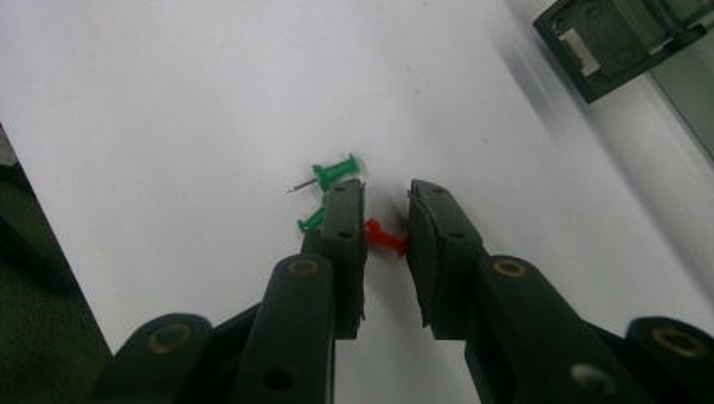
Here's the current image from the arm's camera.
From the camera's point of view, is the green pushpin at pixel (x=334, y=174) more than 240 millimetres away? True or false?
Answer:
False.
depth from camera for the spot at (x=376, y=371)
A rough figure will do.
Answer:
Roughly 110 millimetres.
Tell me if the spot at (x=27, y=93) is nearer to the camera than 70 millimetres. True or false?
Answer:
False.
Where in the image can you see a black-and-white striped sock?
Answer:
I'd need a view that shows the black-and-white striped sock, and this one doesn't.
